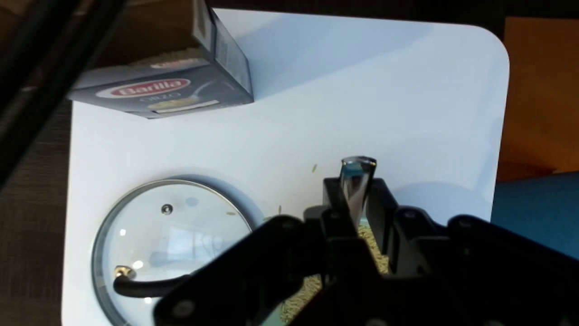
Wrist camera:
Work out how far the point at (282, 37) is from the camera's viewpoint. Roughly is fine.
320 mm.
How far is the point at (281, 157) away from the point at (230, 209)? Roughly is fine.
70 mm.
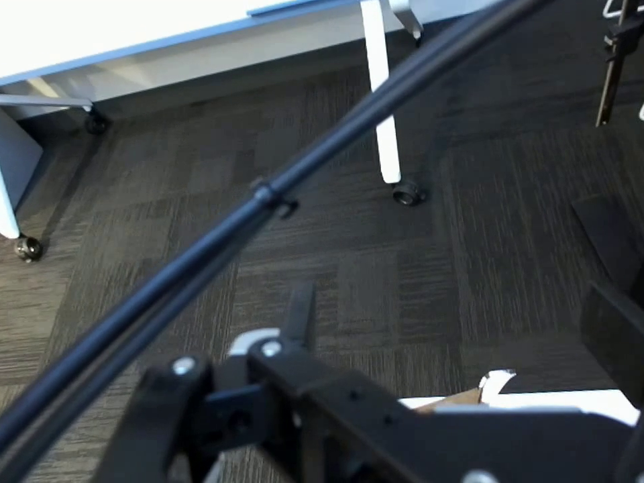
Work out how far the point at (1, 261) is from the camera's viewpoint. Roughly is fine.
1703 mm.
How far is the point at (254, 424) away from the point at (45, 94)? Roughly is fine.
2081 mm.
